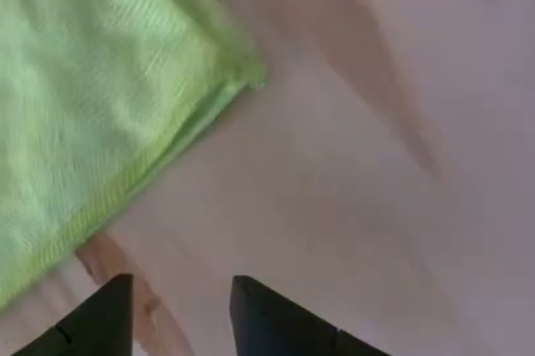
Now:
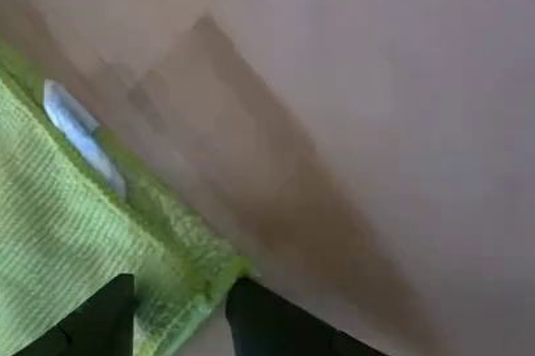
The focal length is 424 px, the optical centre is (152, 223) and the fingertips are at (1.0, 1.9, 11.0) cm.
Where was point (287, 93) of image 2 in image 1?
out of view
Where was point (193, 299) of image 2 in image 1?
[222, 79]
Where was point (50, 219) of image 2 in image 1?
[94, 4]
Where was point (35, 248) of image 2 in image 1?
[79, 32]
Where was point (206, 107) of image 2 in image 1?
out of view
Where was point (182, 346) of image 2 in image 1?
[209, 125]
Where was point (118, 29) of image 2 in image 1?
out of view
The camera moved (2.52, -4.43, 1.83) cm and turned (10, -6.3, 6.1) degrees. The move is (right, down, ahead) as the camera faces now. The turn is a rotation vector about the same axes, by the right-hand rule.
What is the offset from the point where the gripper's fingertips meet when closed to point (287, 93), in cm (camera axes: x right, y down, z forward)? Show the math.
Same point in image 1: out of view, so can't triangulate
Depth by eye ≈ 10.3 cm
Right of the camera = (x − centre x) × depth / focal length = (287 − 152) × 10.3 / 424 = 3.3 cm
Down from the camera = (y − centre y) × depth / focal length = (93 − 223) × 10.3 / 424 = -3.2 cm
From the fingertips = (right, down, depth) − fingertips = (3.3, -3.2, 10.3) − (1.0, 1.9, 11.0) = (2.3, -5.1, -0.7) cm
Is that point where the fingertips would close? no
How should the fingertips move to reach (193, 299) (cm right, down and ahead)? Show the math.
Same point in image 1: (222, 79)
Lens distortion: small
With the camera's turn undone = (222, 79) rotated by (-10, 6.3, -6.1) degrees = (255, 147)
Disparity in y = 147 − 299 = -152 px
Pixels from centre = 147 − 223 = -76 px
Depth = (focal length × move down − pixels from centre × move ahead) / disparity = (424 × (-4.43) − (-76) × 1.83) / (-152) = (-1878.32 − (-139.08)) / (-152) = -1739.24 / (-152) = 11.4 cm
Right of the camera = (x − centre x) × depth / focal length = (193 − 152) × 11.4 / 424 = 1.1 cm
Down from the camera = (y − centre y) × depth / focal length = (299 − 223) × 11.4 / 424 = 2.0 cm
From the fingertips = (right, down, depth) − fingertips = (1.1, 2.0, 11.4) − (1.0, 1.9, 11.0) = (0.1, 0.1, 0.4) cm
Is that point where the fingertips would close? yes
